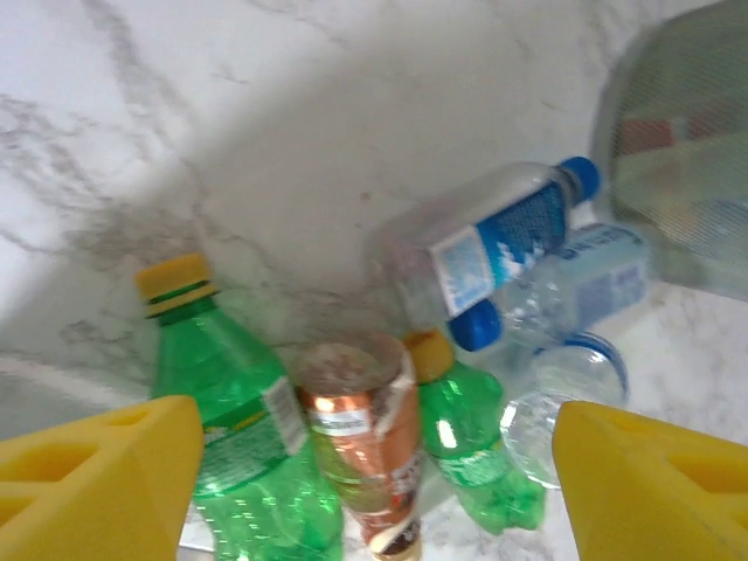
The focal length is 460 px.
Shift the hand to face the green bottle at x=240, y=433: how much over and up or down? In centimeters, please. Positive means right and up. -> [-5.6, -7.2]
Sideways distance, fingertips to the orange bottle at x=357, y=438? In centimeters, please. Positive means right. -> -1.0
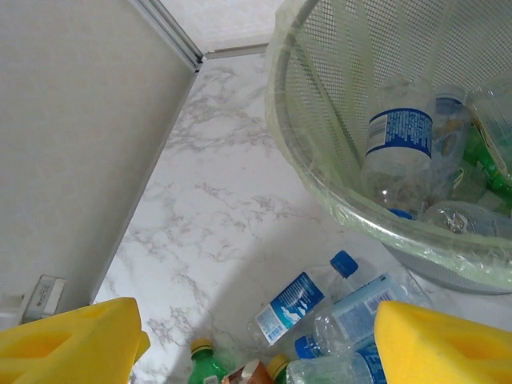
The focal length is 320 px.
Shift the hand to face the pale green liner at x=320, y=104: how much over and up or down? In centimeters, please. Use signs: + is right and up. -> [5.2, 3.0]
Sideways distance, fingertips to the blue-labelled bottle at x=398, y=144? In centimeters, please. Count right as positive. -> 12.2
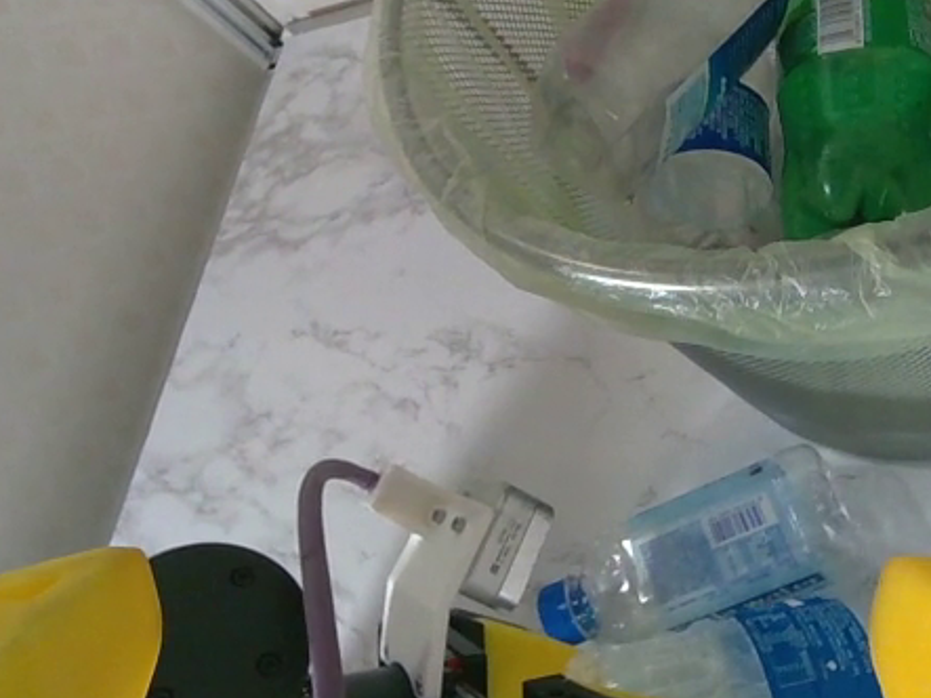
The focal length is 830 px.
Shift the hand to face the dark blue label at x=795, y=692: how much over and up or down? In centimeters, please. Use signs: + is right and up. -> [11.0, -21.2]
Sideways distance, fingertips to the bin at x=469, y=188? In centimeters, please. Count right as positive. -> -1.3
